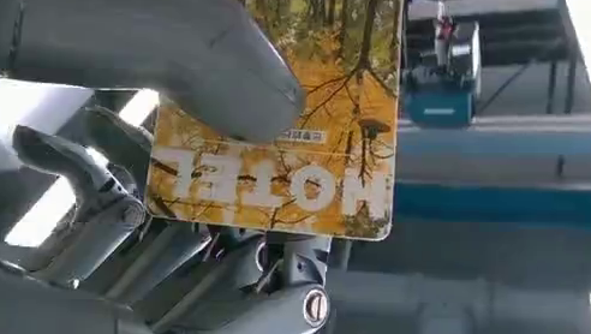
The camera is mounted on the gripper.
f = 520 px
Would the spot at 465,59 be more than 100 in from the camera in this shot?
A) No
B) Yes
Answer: A
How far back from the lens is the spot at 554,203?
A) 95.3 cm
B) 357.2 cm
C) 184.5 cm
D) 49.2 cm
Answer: C
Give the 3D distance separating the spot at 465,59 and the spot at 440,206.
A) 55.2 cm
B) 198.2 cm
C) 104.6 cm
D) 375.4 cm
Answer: A
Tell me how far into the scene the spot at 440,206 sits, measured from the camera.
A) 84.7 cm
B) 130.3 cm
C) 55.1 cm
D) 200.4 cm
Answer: D
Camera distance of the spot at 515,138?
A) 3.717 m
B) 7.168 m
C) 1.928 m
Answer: C
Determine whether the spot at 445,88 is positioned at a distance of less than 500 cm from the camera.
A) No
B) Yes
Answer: B
